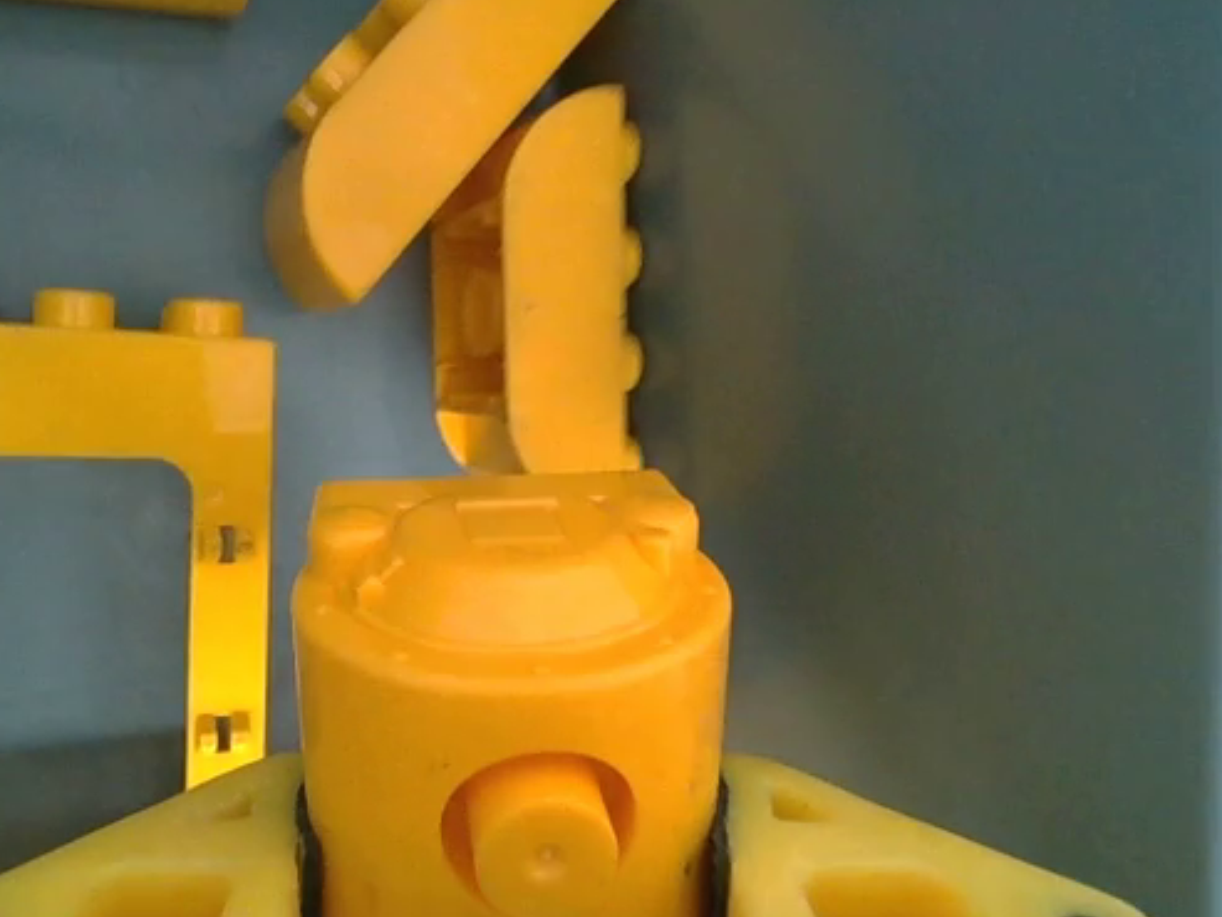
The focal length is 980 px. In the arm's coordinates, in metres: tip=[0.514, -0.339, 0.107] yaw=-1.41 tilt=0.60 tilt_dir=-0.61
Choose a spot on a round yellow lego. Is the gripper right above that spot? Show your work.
Round yellow lego: pixel (514, 697)
Spot straight below the gripper: (514, 817)
Offset right in the picture ≈ -0.013 m
Offset up in the picture ≈ 0.020 m
Picture right, in the arm's axes = (cos(yaw), sin(yaw)) = (cos(-1.41), sin(-1.41)) = (0.160, -0.987)
Picture up, in the arm's axes = (-sin(yaw), cos(yaw)) = (0.987, 0.160)
Move = offset right · picture right + offset up · picture up = -0.013 · (0.160, -0.987) + 0.020 · (0.987, 0.160) = (0.018, 0.016) m
New position = tip + move = (0.514, -0.339) + (0.018, 0.016) = (0.532, -0.323) m
Distance to move = √(0.018² + 0.016²) = 0.024 m
Lined up (within 0.02 m)? 0.024 ≥ 0.02, so no
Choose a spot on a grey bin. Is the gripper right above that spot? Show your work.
Grey bin: pixel (918, 224)
Spot straight below the gripper: (514, 817)
Offset right in the picture ≈ 0.042 m
Offset up in the picture ≈ 0.058 m
Picture right, in the arm's axes = (cos(yaw), sin(yaw)) = (cos(-1.41), sin(-1.41)) = (0.160, -0.987)
Picture up, in the arm's axes = (-sin(yaw), cos(yaw)) = (0.987, 0.160)
Move = offset right · picture right + offset up · picture up = 0.042 · (0.160, -0.987) + 0.058 · (0.987, 0.160) = (0.064, -0.032) m
New position = tip + move = (0.514, -0.339) + (0.064, -0.032) = (0.578, -0.371) m
Distance to move = √(0.064² + (-0.032)²) = 0.072 m
Lined up (within 0.02 m)? 0.072 ≥ 0.02, so no
